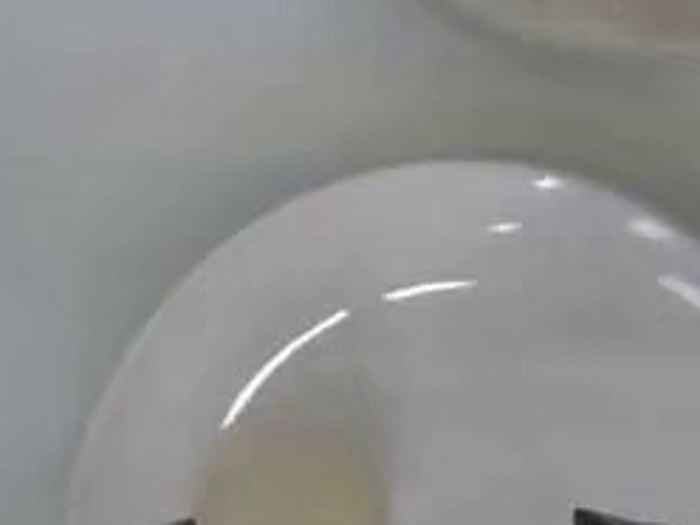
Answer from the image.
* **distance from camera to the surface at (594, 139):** 392 mm
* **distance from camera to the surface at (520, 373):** 378 mm
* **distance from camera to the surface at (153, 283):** 380 mm
